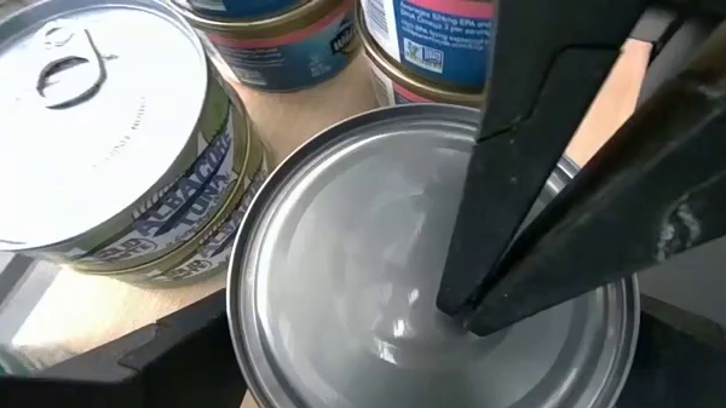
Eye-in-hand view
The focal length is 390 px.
What move in the plane perpendicular to the gripper's axis makes the tool tip face the green-and-gold tin near 105,144 head-on?
left by 3.5 inches, then up by 1.5 inches
what depth is the green-and-gold tin near 105,144 at
4.3 inches
